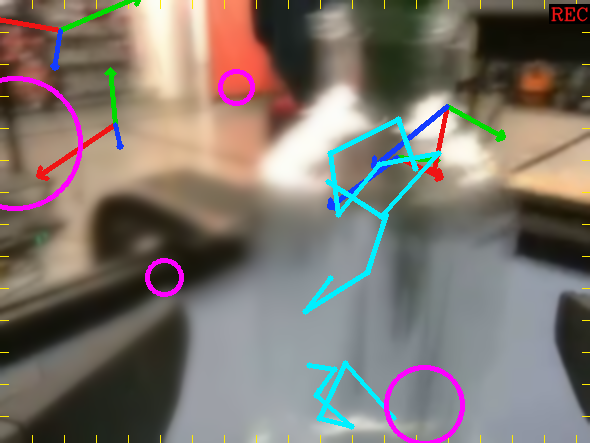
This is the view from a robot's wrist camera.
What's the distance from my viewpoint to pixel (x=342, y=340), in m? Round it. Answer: 0.12 m
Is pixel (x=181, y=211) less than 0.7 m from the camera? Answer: yes
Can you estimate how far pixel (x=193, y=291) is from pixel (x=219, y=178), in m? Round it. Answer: 3.04 m
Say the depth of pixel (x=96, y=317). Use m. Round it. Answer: 0.24 m
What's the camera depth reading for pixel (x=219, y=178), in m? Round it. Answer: 3.25 m
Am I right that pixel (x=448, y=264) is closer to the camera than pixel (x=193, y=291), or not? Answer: yes
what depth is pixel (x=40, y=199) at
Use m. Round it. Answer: 2.97 m
